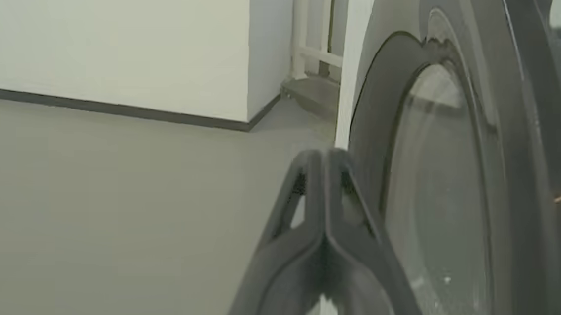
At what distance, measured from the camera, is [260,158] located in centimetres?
150.7

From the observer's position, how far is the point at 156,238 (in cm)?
113.0

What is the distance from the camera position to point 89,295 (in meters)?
0.961

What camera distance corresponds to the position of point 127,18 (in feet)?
5.037

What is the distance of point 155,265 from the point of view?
1.049 m

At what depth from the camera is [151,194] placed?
129.6cm
